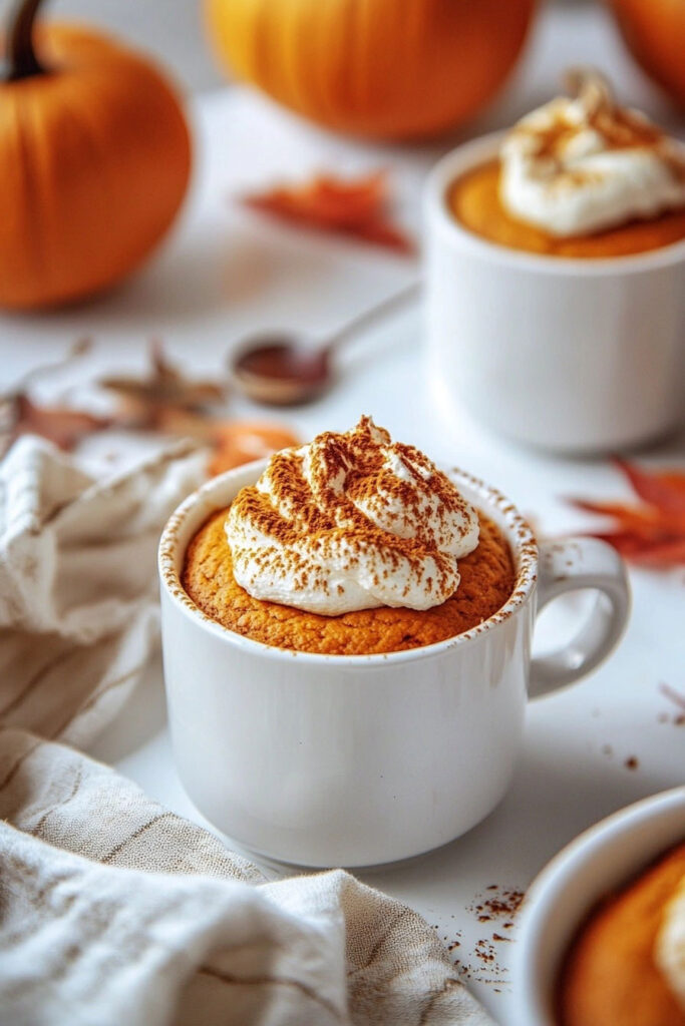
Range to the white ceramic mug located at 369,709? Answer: 438 millimeters.
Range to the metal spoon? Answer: 688 millimeters.
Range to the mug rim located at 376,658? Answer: 433 millimeters.
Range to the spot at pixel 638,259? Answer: 588 millimeters.
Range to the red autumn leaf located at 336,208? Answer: 806 millimeters.
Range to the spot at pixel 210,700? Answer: 451 millimeters.
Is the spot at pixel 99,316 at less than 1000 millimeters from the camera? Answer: Yep.
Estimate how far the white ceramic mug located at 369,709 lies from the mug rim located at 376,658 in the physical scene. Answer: 13 millimeters.
